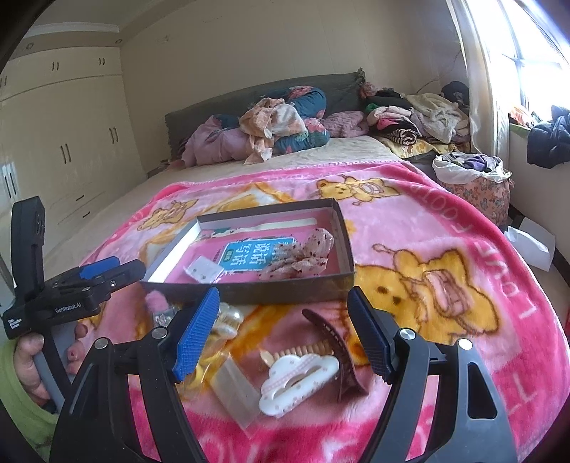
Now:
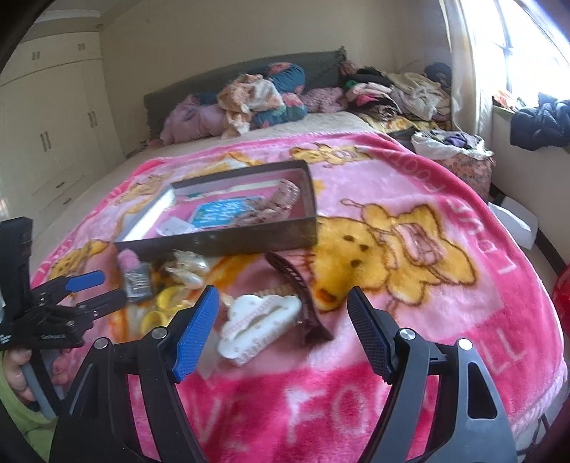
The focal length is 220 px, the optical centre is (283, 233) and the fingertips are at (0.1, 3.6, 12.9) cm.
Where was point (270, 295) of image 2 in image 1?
[309, 354]
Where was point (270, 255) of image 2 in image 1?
[308, 312]
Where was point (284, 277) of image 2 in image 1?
[321, 333]
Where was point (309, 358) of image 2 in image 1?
[344, 413]
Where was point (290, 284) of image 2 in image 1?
[327, 340]
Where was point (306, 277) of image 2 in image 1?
[342, 332]
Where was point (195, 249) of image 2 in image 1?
[228, 299]
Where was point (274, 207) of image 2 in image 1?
[309, 256]
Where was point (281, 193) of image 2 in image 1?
[316, 242]
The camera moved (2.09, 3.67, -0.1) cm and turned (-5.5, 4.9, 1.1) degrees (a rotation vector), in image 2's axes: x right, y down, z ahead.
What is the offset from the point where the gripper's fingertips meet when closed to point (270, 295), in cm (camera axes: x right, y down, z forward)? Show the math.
In image 1: (309, 354)
Lens distortion: too large to triangulate
Depth: about 18.5 cm
Right of the camera = (x - centre x) * depth / focal length = (270 - 283) * 18.5 / 220 = -1.1 cm
Down from the camera = (y - centre y) * depth / focal length = (295 - 233) * 18.5 / 220 = 5.2 cm
From the fingertips = (right, down, depth) - fingertips = (-1.1, 5.2, 18.5) - (0.1, 3.6, 12.9) = (-1.2, 1.6, 5.6) cm
Between the fingers? no
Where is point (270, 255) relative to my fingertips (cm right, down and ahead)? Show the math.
In image 1: (308, 312)
Lens distortion: too large to triangulate
Depth: about 21.8 cm
Right of the camera = (x - centre x) * depth / focal length = (270 - 283) * 21.8 / 220 = -1.3 cm
Down from the camera = (y - centre y) * depth / focal length = (255 - 233) * 21.8 / 220 = 2.2 cm
From the fingertips = (right, down, depth) - fingertips = (-1.3, 2.2, 21.8) - (0.1, 3.6, 12.9) = (-1.4, -1.4, 8.9) cm
Between the fingers? no
